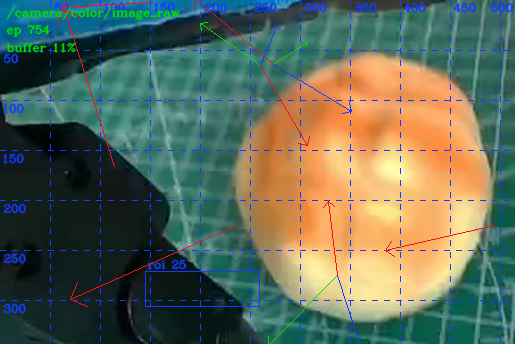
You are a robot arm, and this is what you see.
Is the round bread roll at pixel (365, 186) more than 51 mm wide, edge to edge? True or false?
true
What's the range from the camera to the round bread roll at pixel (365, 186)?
~175 mm
